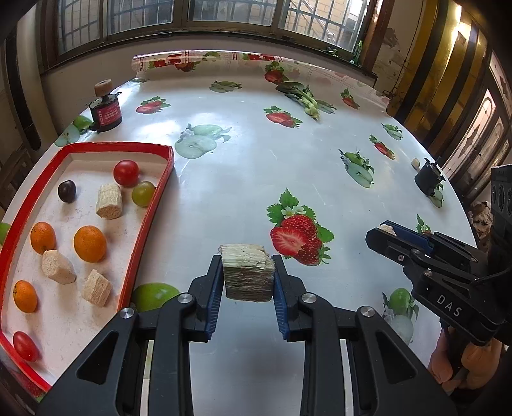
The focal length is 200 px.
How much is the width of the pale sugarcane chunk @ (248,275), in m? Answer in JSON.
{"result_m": 0.027}

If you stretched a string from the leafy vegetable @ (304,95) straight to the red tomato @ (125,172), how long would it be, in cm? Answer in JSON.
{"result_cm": 43.0}

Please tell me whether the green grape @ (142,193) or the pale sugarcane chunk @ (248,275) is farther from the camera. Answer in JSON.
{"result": "green grape"}

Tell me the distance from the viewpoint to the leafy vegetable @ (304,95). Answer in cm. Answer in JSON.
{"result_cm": 41.3}

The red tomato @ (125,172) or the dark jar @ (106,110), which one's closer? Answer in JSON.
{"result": "red tomato"}

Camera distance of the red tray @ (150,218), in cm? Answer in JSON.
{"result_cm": 16.9}

